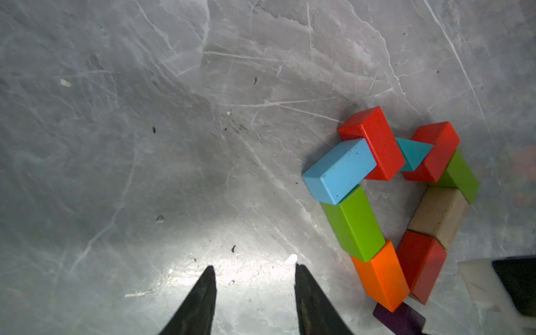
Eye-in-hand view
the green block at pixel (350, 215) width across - 3.8 cm
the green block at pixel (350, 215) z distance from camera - 16.3 cm
